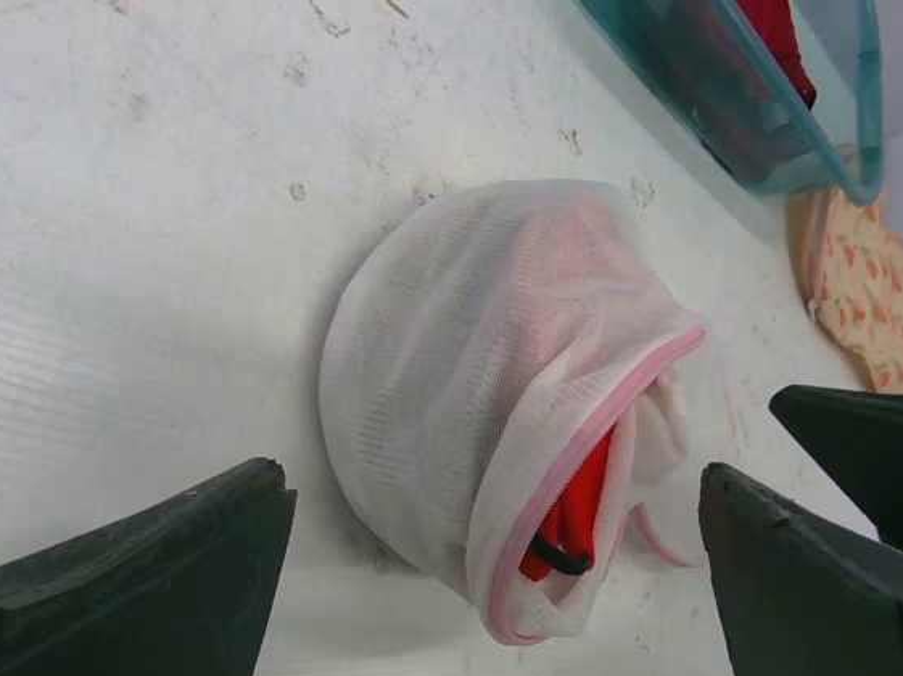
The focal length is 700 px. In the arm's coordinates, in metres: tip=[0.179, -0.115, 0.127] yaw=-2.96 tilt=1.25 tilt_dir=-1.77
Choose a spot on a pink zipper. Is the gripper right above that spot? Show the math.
Pink zipper: pixel (676, 346)
Going straight down, the gripper lands at: (227, 490)
Gap right in the image ≈ 0.080 m
Gap up in the image ≈ 0.044 m
Image right, in the arm's axes = (cos(yaw), sin(yaw)) = (cos(-2.96), sin(-2.96)) = (-0.984, -0.181)
Image up, in the arm's axes = (-sin(yaw), cos(yaw)) = (0.181, -0.984)
Move = gap right × image right + gap up × image up = 0.080 × (-0.984, -0.181) + 0.044 × (0.181, -0.984) = (-0.071, -0.058) m
Goal = tip + move = (0.179, -0.115) + (-0.071, -0.058) = (0.108, -0.173) m
Distance to move = √((-0.071)² + (-0.058)²) = 0.092 m
Lined up (within 0.02 m)? 0.092 ≥ 0.02, so no
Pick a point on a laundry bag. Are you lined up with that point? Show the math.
Laundry bag: pixel (506, 419)
Going straight down, the gripper lands at: (227, 490)
Gap right in the image ≈ 0.035 m
Gap up in the image ≈ 0.019 m
Image right, in the arm's axes = (cos(yaw), sin(yaw)) = (cos(-2.96), sin(-2.96)) = (-0.984, -0.181)
Image up, in the arm's axes = (-sin(yaw), cos(yaw)) = (0.181, -0.984)
Move = gap right × image right + gap up × image up = 0.035 × (-0.984, -0.181) + 0.019 × (0.181, -0.984) = (-0.031, -0.025) m
Goal = tip + move = (0.179, -0.115) + (-0.031, -0.025) = (0.148, -0.140) m
Distance to move = √((-0.031)² + (-0.025)²) = 0.040 m
Lined up (within 0.02 m)? 0.040 ≥ 0.02, so no
